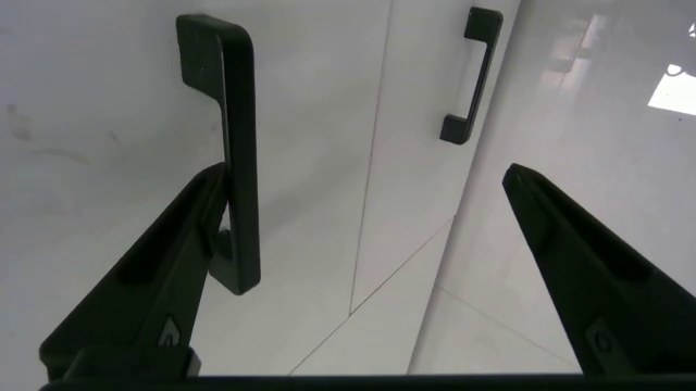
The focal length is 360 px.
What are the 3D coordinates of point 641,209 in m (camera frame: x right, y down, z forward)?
(0.319, 0.008, 0.383)

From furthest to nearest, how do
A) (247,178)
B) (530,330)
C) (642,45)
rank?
(530,330)
(642,45)
(247,178)

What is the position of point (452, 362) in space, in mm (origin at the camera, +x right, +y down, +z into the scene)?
(200, 303, 667)

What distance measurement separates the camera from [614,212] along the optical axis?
400 mm

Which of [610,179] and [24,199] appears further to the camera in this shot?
[610,179]

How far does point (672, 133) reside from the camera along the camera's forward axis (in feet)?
1.13

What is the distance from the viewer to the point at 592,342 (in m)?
0.09

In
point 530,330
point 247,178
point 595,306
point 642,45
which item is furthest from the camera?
point 530,330

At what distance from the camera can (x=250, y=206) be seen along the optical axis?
0.418 feet

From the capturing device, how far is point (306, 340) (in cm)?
26.8

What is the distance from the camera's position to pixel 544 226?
0.10 metres

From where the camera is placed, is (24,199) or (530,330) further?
(530,330)

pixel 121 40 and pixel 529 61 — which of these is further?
pixel 529 61

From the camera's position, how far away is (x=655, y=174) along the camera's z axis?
1.196 feet

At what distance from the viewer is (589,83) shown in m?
0.38

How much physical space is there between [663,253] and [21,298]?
1.709 ft

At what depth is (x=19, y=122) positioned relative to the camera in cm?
8.1

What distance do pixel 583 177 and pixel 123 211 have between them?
1.499 ft

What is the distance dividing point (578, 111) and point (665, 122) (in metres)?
0.07

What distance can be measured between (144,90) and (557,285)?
0.426 ft

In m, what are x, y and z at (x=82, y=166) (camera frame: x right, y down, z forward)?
(-0.071, -0.009, 0.096)

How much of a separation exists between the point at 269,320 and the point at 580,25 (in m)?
0.41
